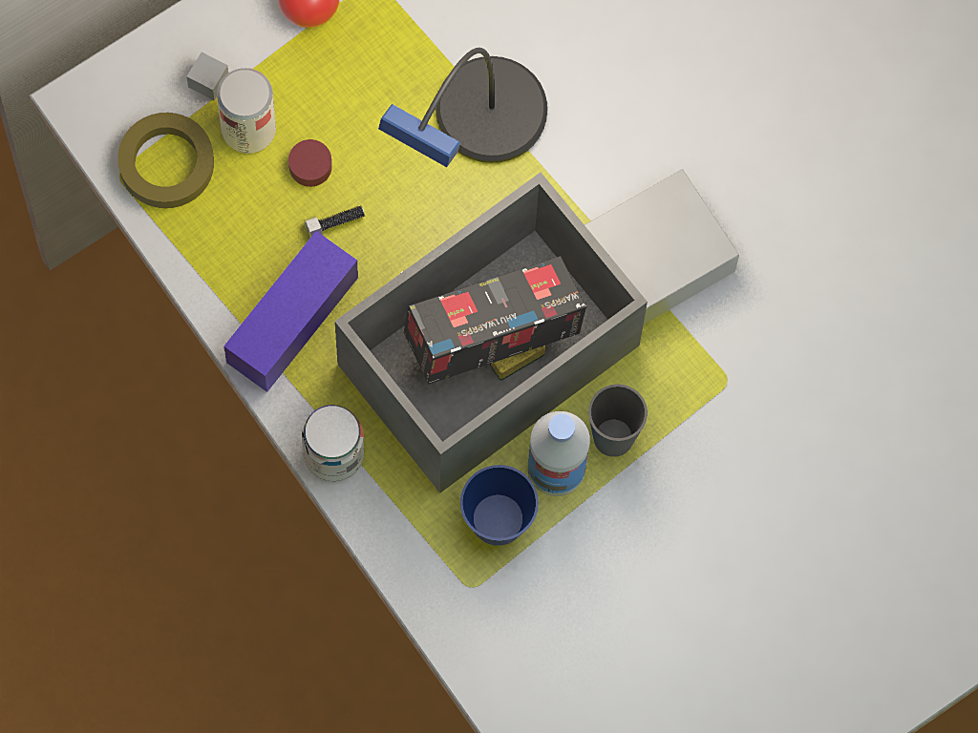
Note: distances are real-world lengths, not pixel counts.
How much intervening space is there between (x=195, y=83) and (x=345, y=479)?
0.524 m

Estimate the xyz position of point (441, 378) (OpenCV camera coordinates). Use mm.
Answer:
(-55, 14, 4570)

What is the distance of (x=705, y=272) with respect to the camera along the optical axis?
183.67 inches

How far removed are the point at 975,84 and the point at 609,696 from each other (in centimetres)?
88.7

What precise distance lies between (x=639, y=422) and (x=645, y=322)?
15.2 centimetres

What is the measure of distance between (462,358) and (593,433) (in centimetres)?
18.5

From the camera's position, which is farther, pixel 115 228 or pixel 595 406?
pixel 115 228

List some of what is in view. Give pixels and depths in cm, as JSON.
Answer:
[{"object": "jar", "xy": [332, 443], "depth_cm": 456.2}]

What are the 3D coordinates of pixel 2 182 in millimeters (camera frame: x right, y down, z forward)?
(-697, -263, 5651)

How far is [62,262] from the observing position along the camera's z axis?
221.16 inches

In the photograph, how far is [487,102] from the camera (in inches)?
187.88

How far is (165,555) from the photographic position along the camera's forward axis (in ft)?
18.026

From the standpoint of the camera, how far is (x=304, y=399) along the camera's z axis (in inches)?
184.19

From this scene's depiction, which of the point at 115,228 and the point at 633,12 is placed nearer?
the point at 633,12

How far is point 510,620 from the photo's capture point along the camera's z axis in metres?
4.604

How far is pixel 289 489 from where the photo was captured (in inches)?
217.54

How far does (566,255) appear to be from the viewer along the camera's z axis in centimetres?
468.3
